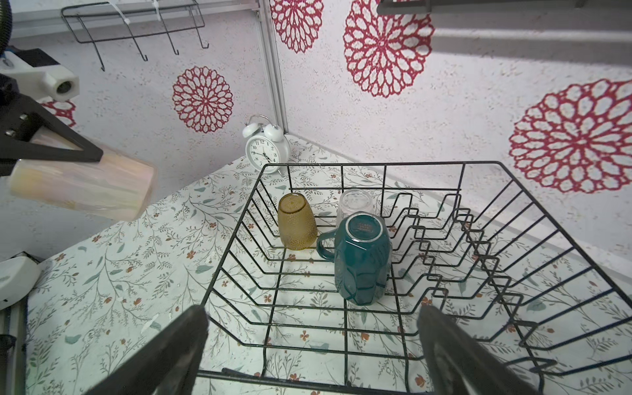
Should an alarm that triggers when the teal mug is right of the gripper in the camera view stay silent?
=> no
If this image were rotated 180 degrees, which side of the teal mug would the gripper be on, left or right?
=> right
